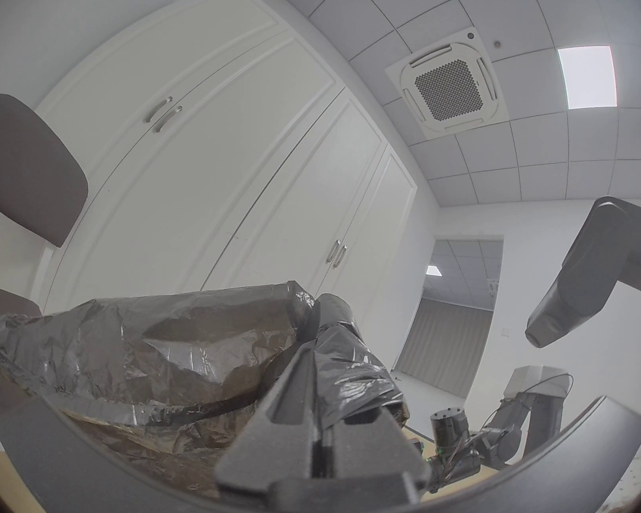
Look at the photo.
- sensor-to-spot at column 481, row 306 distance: 5.1 m
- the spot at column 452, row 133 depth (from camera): 1.7 m
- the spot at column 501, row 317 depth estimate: 1.6 m
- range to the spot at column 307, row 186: 0.7 m
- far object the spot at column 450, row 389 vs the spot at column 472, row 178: the spot at column 450, row 389
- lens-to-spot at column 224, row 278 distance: 0.6 m
